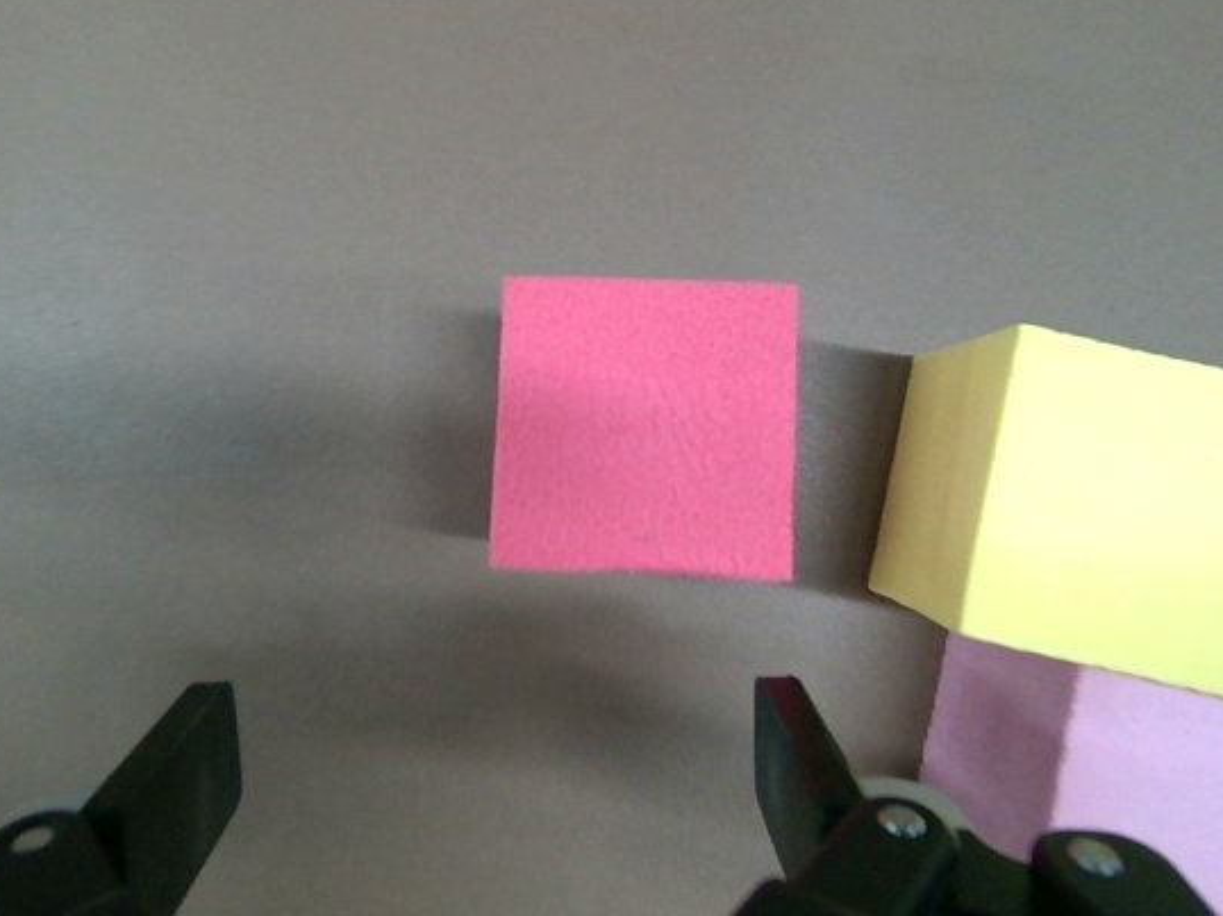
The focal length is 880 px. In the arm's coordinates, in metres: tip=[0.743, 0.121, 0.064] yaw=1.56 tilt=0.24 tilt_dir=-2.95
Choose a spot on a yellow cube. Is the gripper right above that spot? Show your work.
Yellow cube: pixel (1083, 505)
Going straight down, the gripper lands at: (525, 631)
Error right in the image ≈ 0.116 m
Error up in the image ≈ 0.032 m
Image right, in the arm's axes = (cos(yaw), sin(yaw)) = (cos(1.56), sin(1.56)) = (0.011, 1.000)
Image up, in the arm's axes = (-sin(yaw), cos(yaw)) = (-1.000, 0.011)
Move = error right · image right + error up · image up = 0.116 · (0.011, 1.000) + 0.032 · (-1.000, 0.011) = (-0.031, 0.116) m
Goal = tip + move = (0.743, 0.121) + (-0.031, 0.116) = (0.712, 0.237) m
Distance to move = √((-0.031)² + 0.116²) = 0.120 m
Lined up (within 0.02 m)? 0.120 ≥ 0.02, so no
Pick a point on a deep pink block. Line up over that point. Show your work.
Deep pink block: pixel (649, 392)
Going straight down, the gripper lands at: (525, 631)
Error right in the image ≈ 0.030 m
Error up in the image ≈ 0.057 m
Image right, in the arm's axes = (cos(yaw), sin(yaw)) = (cos(1.56), sin(1.56)) = (0.011, 1.000)
Image up, in the arm's axes = (-sin(yaw), cos(yaw)) = (-1.000, 0.011)
Move = error right · image right + error up · image up = 0.030 · (0.011, 1.000) + 0.057 · (-1.000, 0.011) = (-0.057, 0.031) m
Goal = tip + move = (0.743, 0.121) + (-0.057, 0.031) = (0.686, 0.152) m
Distance to move = √((-0.057)² + 0.031²) = 0.065 m
Already lined up (within 0.02 m)? 0.065 ≥ 0.02, so no
